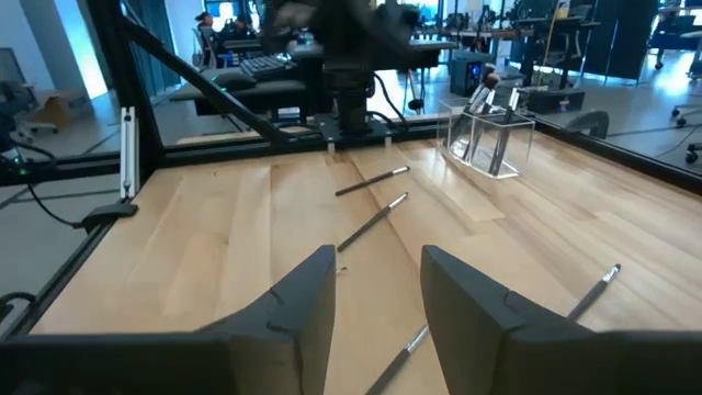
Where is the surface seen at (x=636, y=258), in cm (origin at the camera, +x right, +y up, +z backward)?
(27.9, -5.7, -33.9)

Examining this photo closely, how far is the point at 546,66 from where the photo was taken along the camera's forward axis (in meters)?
4.10

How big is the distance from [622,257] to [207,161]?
601 millimetres

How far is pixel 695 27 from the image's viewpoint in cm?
374.7

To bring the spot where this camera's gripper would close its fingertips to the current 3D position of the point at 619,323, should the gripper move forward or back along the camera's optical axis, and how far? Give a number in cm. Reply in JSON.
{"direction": "forward", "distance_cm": 16.2}

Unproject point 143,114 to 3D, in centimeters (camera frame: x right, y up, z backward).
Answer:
(-33.1, 13.7, -57.2)

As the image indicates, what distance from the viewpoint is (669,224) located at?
0.39 meters

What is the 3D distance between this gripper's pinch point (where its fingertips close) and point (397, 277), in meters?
0.23

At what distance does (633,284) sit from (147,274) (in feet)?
1.48

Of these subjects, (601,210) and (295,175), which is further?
(295,175)

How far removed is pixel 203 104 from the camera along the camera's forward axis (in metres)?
0.90

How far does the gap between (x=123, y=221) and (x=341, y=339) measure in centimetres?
34.6

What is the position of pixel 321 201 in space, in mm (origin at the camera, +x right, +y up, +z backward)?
(-34, -3, -475)

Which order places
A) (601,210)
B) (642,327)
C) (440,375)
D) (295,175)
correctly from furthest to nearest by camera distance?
(295,175) > (601,210) > (642,327) > (440,375)

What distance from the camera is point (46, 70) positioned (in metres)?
4.07

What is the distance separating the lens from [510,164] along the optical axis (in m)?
0.54

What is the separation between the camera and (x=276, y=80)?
1.00 m

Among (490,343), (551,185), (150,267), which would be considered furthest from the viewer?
(551,185)

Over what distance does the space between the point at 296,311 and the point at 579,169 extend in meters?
0.59

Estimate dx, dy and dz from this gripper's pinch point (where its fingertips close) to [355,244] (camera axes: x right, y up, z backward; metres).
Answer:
(-0.002, -0.029, -0.272)

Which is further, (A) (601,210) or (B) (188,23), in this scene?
(B) (188,23)

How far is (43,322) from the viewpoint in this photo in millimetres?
298

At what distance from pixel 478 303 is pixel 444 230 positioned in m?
0.34

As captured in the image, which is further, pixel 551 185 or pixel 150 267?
pixel 551 185

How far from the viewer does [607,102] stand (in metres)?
4.10

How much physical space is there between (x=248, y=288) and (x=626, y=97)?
5.39m

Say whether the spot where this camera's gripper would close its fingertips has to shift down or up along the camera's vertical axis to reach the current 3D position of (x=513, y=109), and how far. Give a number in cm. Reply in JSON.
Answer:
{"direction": "up", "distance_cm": 15.2}
